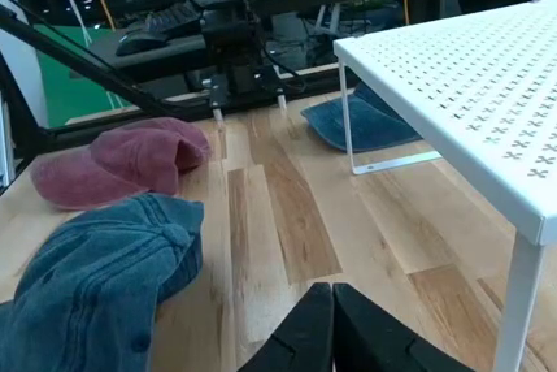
Question: How much space is there between your fingertips and the maroon hat?
Answer: 0.437 meters

Question: Gripper vs the blue cap at (59, 342) in the camera picture: move up or move down to point straight at it?
Answer: Down

Question: how far do I still have to push forward to be even with the blue cap at (59, 342)
Answer: 0.067 meters

